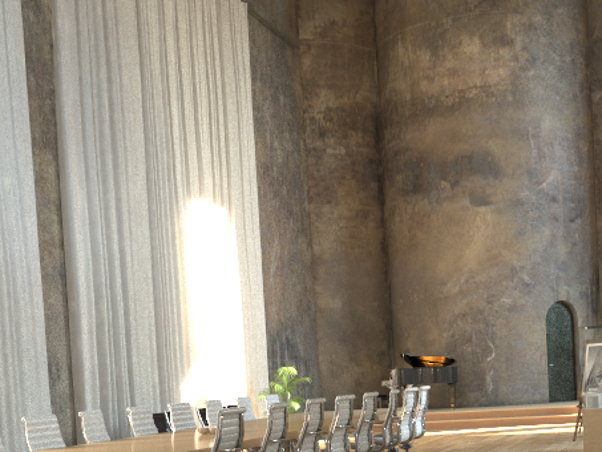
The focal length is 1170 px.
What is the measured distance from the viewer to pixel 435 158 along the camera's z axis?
27.1 m

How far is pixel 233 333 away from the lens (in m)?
22.0

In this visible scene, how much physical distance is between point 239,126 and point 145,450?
15822 mm

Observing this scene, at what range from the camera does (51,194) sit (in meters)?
16.5

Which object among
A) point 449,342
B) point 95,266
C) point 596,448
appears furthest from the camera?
point 449,342

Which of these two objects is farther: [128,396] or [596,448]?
[128,396]

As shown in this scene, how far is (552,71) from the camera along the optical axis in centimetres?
2700

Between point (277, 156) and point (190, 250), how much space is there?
5967mm

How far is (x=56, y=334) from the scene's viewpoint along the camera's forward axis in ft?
53.0

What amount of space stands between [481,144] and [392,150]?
2.45m

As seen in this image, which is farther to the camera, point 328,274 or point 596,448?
point 328,274

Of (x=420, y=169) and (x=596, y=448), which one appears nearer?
(x=596, y=448)

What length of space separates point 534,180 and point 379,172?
418cm

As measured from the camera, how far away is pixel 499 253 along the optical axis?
86.2 feet

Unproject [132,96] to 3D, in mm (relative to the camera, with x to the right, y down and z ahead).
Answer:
(-2607, -1945, 18989)

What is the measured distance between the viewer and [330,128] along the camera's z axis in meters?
28.4

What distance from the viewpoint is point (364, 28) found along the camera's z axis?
29.3m

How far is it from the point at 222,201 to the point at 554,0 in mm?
9789

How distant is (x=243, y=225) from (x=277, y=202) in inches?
105

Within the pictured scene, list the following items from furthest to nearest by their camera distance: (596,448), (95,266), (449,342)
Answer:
(449,342), (95,266), (596,448)

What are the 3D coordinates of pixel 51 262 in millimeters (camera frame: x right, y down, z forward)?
(-3404, 515, 16281)

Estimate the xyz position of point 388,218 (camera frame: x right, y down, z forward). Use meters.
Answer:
(2.11, -0.15, 28.53)

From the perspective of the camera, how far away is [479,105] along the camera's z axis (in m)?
26.7
